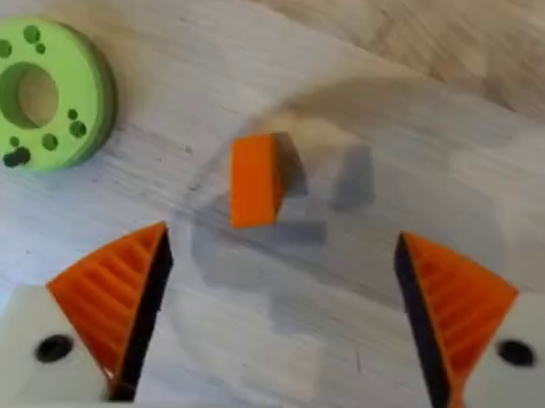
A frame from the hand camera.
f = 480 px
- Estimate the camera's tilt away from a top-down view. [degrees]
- approximately 10 degrees
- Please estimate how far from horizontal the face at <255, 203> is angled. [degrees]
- approximately 47 degrees
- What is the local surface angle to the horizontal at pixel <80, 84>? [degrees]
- approximately 1 degree
